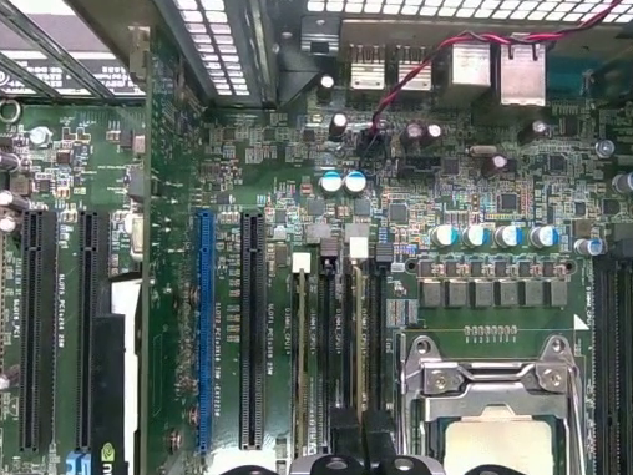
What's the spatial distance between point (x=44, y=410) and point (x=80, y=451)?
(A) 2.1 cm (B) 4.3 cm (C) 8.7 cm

(A)

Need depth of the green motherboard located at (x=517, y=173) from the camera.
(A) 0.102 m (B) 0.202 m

(B)

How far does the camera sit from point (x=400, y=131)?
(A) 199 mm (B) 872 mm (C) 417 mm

(A)

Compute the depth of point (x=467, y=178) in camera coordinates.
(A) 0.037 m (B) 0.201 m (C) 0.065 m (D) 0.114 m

(B)

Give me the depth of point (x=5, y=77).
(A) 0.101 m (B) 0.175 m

(B)

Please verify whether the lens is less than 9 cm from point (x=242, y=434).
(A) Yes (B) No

(B)

